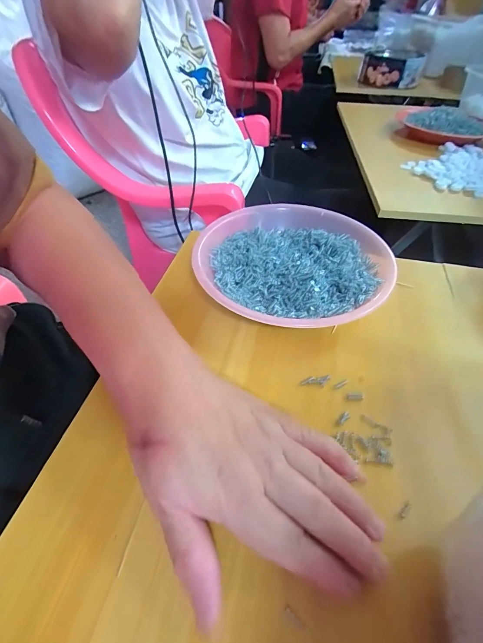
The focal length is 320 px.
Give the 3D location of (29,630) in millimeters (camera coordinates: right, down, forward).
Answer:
(-104, 151, 158)

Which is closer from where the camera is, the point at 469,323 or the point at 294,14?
the point at 469,323

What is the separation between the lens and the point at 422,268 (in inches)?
14.11

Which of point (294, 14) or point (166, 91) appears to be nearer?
point (166, 91)

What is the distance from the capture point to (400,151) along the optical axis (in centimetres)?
68.2

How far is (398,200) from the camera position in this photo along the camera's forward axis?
0.519m

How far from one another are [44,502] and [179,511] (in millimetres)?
93

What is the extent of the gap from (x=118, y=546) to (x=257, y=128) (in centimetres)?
98.3

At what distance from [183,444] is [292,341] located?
146mm

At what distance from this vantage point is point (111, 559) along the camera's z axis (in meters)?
0.177

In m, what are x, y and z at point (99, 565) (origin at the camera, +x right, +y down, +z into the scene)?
(-0.077, 0.133, 0.175)

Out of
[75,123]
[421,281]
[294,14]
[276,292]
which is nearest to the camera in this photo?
[276,292]

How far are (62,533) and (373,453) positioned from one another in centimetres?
19.6

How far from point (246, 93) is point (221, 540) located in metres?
1.511

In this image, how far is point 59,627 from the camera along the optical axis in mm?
158

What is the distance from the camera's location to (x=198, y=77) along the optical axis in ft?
2.152

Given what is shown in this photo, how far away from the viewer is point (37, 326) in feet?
1.112

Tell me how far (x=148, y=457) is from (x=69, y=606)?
8.4cm

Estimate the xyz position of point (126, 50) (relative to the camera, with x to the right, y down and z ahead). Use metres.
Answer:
(-0.124, -0.291, 0.347)

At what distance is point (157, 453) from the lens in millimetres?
167

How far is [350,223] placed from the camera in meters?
0.358

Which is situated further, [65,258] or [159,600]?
[65,258]

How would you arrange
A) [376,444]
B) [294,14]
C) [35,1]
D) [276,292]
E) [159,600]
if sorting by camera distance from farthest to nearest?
[294,14], [35,1], [276,292], [376,444], [159,600]
